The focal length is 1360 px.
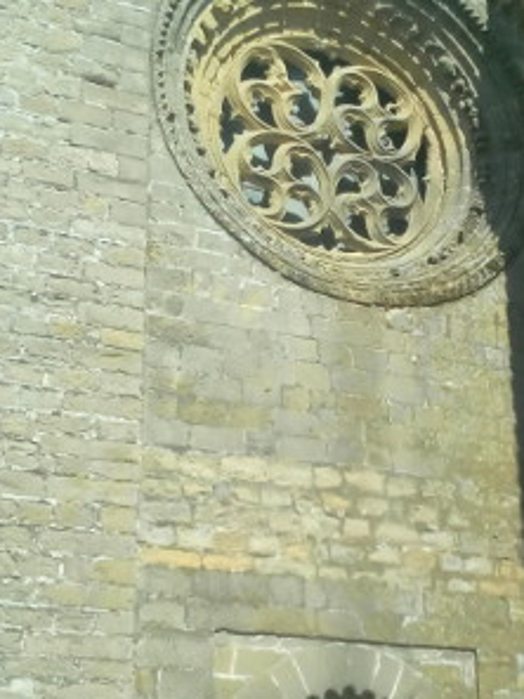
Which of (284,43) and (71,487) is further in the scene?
(284,43)

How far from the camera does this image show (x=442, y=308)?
27.1ft

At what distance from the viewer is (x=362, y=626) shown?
7.15 m

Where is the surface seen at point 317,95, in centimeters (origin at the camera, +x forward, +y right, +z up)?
(886, 36, 163)

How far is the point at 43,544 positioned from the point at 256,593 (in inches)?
45.6

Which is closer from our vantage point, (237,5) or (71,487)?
(71,487)

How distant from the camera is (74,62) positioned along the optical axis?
7.68 meters

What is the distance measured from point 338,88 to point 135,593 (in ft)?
12.7

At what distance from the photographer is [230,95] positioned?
8593 mm

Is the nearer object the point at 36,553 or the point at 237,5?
the point at 36,553

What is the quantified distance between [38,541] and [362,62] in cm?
418

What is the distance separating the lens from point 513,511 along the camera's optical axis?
7.87m

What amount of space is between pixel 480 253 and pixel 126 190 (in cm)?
237

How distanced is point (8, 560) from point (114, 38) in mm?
3086

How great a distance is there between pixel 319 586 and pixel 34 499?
5.24 ft

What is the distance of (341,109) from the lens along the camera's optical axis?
348 inches

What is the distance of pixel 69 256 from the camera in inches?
283

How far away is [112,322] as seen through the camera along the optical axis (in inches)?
281

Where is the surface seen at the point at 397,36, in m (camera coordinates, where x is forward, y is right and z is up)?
(9.09, 0.90, 2.07)

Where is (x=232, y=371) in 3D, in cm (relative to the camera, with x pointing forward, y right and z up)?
(747, -16, -13)

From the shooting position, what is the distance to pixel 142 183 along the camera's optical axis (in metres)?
7.55
